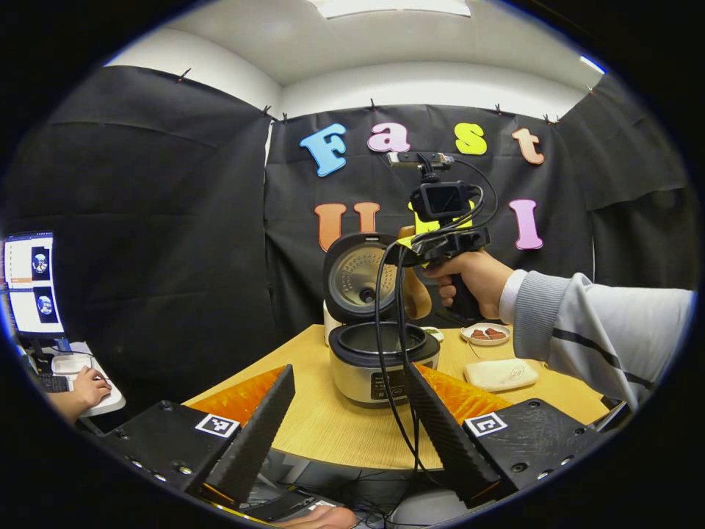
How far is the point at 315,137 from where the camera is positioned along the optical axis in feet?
3.58

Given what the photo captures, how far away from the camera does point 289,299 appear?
1131mm

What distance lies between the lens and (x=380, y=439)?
28.6 cm

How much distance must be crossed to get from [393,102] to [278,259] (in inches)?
47.70

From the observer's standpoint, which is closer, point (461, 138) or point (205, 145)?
point (205, 145)

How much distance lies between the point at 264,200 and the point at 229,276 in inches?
18.90

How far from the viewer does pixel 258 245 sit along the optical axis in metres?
1.08

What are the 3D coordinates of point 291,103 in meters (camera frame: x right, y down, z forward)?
(-0.419, -1.229, 1.184)

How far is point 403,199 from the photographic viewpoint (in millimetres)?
1051

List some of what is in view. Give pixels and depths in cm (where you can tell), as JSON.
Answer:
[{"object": "small plate", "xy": [485, 333], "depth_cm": 72.2}, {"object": "wooden spoon", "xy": [417, 294]}, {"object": "rice cooker", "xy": [372, 367], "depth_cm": 36.6}]

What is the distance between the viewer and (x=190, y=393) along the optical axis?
2.172ft

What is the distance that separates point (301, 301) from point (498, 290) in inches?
39.32

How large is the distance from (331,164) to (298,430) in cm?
120.4

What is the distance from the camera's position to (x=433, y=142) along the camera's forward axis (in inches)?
39.18

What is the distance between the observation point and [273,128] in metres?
1.12

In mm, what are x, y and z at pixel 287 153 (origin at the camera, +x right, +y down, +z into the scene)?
(-358, -689, 1121)

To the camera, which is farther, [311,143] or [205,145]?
[311,143]
